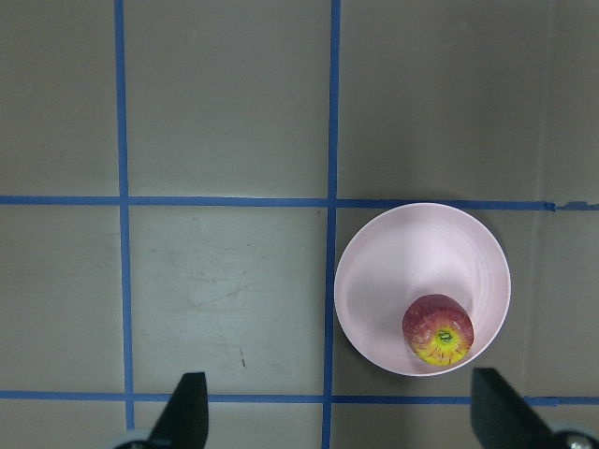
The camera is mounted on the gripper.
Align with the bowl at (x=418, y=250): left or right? right
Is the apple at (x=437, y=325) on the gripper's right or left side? right
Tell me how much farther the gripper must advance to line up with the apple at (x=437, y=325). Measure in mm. about 279 millimeters
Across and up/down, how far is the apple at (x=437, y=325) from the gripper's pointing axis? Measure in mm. 127 millimeters to the right and 75 millimeters down
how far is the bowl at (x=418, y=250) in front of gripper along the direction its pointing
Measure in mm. about 347 millimeters
